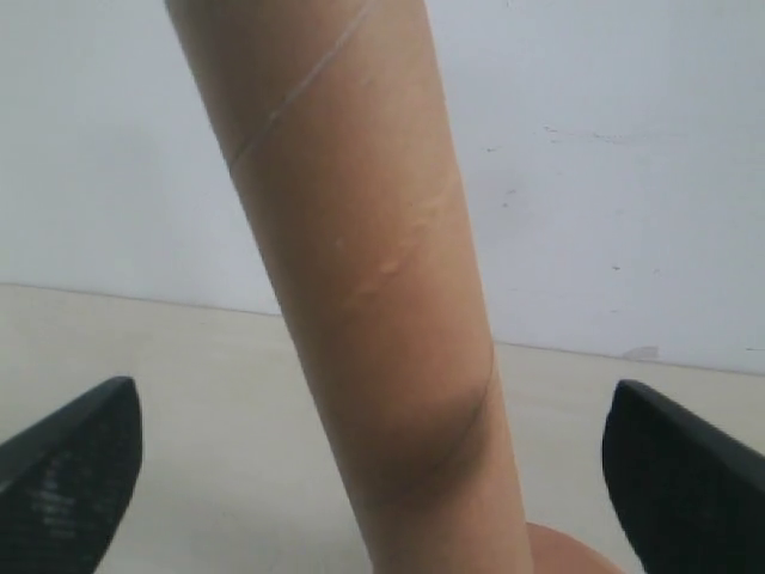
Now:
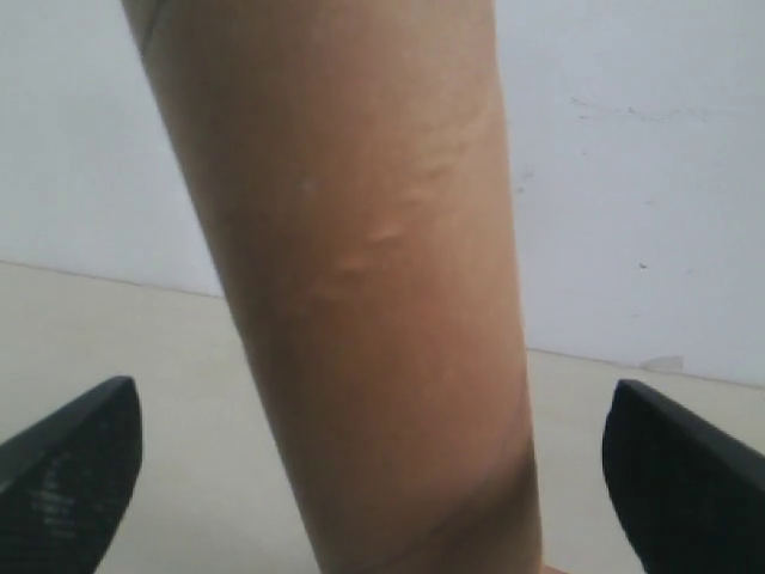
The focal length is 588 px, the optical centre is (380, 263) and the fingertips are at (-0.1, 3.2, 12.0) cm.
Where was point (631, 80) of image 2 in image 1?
[593, 109]
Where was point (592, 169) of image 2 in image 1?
[565, 184]
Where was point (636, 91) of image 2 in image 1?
[598, 118]
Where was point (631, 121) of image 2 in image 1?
[597, 144]
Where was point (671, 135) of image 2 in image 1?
[631, 155]
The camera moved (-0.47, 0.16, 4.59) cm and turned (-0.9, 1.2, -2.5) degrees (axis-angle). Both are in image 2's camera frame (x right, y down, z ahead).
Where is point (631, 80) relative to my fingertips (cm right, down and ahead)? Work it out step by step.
Same point in image 1: (593, 109)
Lens distortion: small
Without the rotation = (593, 109) rotated by (0.9, -1.2, 2.5) degrees = (587, 109)
Parallax in x = 587 − 631 = -44 px
Pixels from centre = 587 − 380 = 207 px
Depth = (focal length × move right − pixels from centre × move ahead) / parallax = (588 × (-0.47) − 207 × 4.59) / (-44) = (-276.36 − 950.13) / (-44) = -1226.49 / (-44) = 27.9 cm
Right of the camera ≈ 11.8 cm
Down from the camera ≈ -8.6 cm
Offset = (right, down, depth) − fingertips = (11.8, -8.6, 27.9) − (-0.1, 3.2, 12.0) = (11.9, -11.8, 15.9) cm
Between the fingers? no
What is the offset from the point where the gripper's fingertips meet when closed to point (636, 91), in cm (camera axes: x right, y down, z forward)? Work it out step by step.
Same point in image 1: (598, 118)
Lens distortion: small
Without the rotation = (598, 118) rotated by (0.9, -1.2, 2.5) degrees = (591, 119)
Parallax in x = 591 − 636 = -45 px
Pixels from centre = 591 − 380 = 211 px
Depth = (focal length × move right − pixels from centre × move ahead) / parallax = (588 × (-0.47) − 211 × 4.59) / (-45) = (-276.36 − 968.49) / (-45) = -1244.85 / (-45) = 27.7 cm
Right of the camera = (x − centre x) × depth / focal length = (636 − 380) × 27.7 / 588 = 12.1 cm
Down from the camera = (y − centre y) × depth / focal length = (91 − 263) × 27.7 / 588 = -8.1 cm
Offset = (right, down, depth) − fingertips = (12.1, -8.1, 27.7) − (-0.1, 3.2, 12.0) = (12.2, -11.3, 15.7) cm
Between the fingers? no
